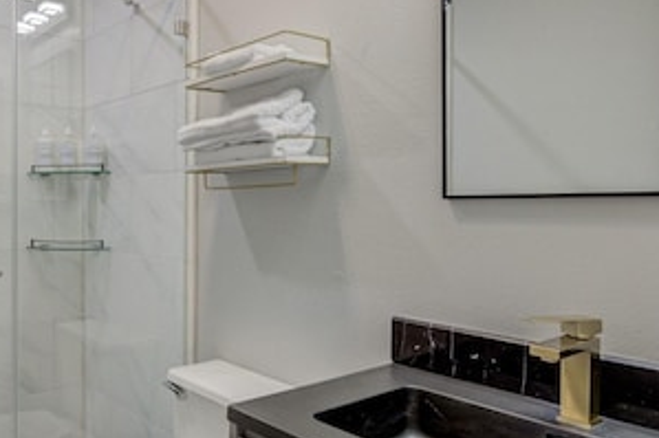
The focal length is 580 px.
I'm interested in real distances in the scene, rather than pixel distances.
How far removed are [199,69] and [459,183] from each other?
2.60 ft

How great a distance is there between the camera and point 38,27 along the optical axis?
1942 mm

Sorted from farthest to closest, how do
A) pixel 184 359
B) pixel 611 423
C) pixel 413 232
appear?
pixel 184 359 → pixel 413 232 → pixel 611 423

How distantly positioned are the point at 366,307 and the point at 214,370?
530 millimetres

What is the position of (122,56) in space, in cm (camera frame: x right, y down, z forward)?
(-79, -62, 206)

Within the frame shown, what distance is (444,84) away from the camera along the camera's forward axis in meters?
1.28

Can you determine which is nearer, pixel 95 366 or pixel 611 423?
pixel 611 423

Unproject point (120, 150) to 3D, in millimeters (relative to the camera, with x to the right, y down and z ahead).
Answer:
(-811, -266, 2097)

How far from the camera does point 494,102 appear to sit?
4.04 feet

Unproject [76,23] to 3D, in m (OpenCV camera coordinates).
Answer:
(-0.98, -0.76, 2.05)

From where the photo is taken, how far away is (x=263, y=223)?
1649 mm

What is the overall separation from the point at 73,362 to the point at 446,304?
5.15 feet

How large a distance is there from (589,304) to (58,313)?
179 centimetres

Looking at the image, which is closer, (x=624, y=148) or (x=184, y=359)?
(x=624, y=148)

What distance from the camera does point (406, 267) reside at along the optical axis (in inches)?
53.1

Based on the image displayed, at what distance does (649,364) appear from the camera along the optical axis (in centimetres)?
107

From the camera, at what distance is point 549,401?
1.14m

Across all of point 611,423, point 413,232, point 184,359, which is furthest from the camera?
point 184,359

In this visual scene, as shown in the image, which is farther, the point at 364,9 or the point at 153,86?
the point at 153,86

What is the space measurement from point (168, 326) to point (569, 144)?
1.34 meters

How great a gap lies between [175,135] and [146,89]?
24 cm

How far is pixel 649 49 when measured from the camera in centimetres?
108

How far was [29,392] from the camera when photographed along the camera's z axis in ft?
6.63
